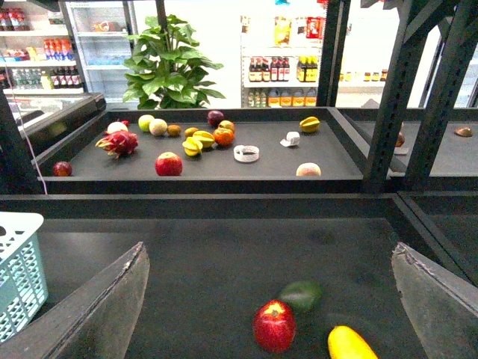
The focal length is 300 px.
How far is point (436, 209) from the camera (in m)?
0.86
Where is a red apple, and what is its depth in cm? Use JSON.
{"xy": [274, 325], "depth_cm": 50.2}
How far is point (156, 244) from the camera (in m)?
0.77
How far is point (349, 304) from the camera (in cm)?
60.8
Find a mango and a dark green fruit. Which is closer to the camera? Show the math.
Mango: at (350, 345), depth: about 48.9 cm
Dark green fruit: at (300, 295), depth: about 57.4 cm
Compare the depths: 48.9 < 57.4
Answer: mango
